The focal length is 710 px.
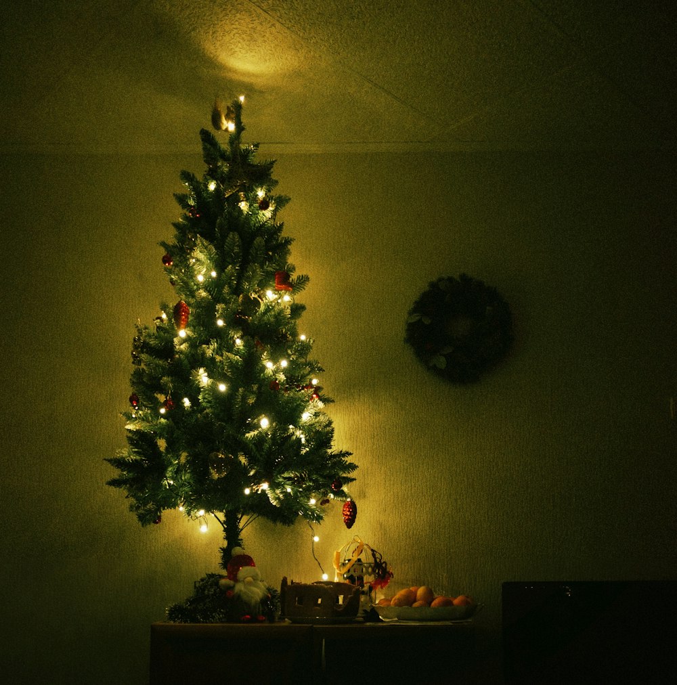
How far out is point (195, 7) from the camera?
2598mm

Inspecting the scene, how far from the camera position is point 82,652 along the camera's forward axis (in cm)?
319

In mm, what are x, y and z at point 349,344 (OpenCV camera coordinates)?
(55, 12, 3486)

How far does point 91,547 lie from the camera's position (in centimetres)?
329

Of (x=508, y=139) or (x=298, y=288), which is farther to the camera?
(x=508, y=139)

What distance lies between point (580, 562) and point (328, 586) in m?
1.28

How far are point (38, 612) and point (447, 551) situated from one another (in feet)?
6.18

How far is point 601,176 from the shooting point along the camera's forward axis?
3.59 meters

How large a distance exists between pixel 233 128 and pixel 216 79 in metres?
0.21

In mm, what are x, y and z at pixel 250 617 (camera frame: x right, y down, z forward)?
(-315, 989, 2549)

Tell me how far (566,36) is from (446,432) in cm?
178

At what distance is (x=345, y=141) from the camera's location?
3580 mm

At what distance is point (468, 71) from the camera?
299cm

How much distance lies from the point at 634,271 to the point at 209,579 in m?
2.45

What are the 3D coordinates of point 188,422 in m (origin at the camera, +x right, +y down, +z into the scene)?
(-0.56, 0.30, 2.65)

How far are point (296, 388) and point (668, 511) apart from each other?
6.08 feet

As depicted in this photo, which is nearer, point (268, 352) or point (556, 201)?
point (268, 352)

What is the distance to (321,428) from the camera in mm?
2775

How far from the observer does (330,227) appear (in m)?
3.59

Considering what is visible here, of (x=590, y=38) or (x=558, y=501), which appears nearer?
(x=590, y=38)

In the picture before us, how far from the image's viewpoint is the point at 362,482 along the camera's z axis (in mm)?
3346
